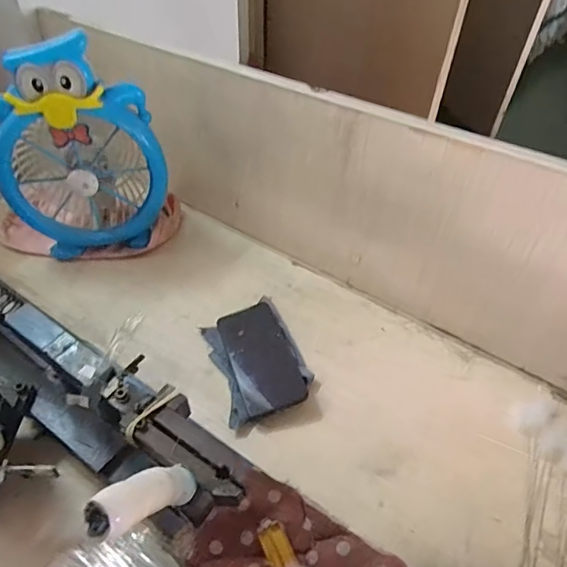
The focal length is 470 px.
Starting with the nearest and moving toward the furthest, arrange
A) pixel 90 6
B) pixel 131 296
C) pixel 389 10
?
1. pixel 131 296
2. pixel 90 6
3. pixel 389 10

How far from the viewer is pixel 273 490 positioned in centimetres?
44.0

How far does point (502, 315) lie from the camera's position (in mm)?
589

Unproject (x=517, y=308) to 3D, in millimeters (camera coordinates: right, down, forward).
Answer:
(285, 32, 572)

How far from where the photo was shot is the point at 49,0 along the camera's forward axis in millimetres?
798

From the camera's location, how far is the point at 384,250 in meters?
0.638

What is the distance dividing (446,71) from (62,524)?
4.227 feet

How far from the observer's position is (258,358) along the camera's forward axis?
599 millimetres

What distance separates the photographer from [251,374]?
590 mm

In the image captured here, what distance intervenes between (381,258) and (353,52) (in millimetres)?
1402

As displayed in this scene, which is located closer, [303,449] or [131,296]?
[303,449]

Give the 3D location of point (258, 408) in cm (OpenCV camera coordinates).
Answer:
(-3.1, 15.1, 55.9)

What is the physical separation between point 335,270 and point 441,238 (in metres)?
0.181

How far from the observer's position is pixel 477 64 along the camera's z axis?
6.998 feet

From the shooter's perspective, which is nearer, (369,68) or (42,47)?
(42,47)

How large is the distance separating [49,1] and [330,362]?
2.501 feet

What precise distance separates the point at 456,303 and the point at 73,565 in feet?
1.728

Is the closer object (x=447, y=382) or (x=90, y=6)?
(x=447, y=382)

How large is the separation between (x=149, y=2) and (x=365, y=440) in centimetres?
105.0

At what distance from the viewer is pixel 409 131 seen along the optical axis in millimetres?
516

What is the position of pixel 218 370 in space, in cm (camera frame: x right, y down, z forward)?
(-8.5, 11.4, 60.6)

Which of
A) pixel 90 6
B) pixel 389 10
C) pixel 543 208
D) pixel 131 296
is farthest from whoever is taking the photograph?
pixel 389 10

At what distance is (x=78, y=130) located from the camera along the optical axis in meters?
0.621
